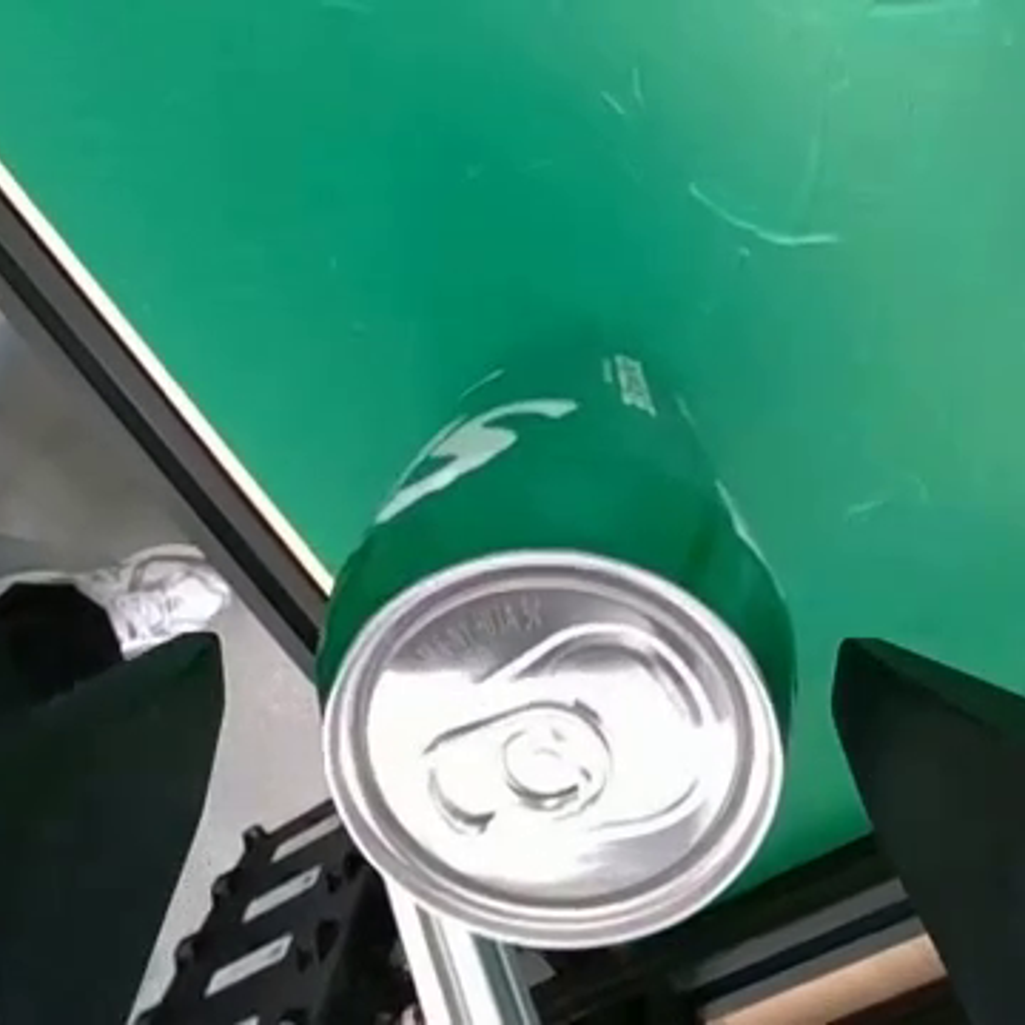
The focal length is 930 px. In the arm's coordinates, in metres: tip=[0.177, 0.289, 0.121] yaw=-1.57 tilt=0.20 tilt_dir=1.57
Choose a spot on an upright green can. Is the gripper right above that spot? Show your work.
Upright green can: at (568, 642)
Going straight down, the gripper lands at: (537, 675)
Error right in the image ≈ 0.004 m
Error up in the image ≈ 0.006 m
Image right, in the arm's axes = (cos(yaw), sin(yaw)) = (cos(-1.57), sin(-1.57)) = (0.001, -1.000)
Image up, in the arm's axes = (-sin(yaw), cos(yaw)) = (1.000, 0.001)
Move = error right × image right + error up × image up = 0.004 × (0.001, -1.000) + 0.006 × (1.000, 0.001) = (0.006, -0.004) m
Goal = tip + move = (0.177, 0.289) + (0.006, -0.004) = (0.183, 0.285) m
Distance to move = √(0.006² + (-0.004)²) = 0.007 m
Lined up (within 0.02 m)? 0.007 < 0.02, so yes
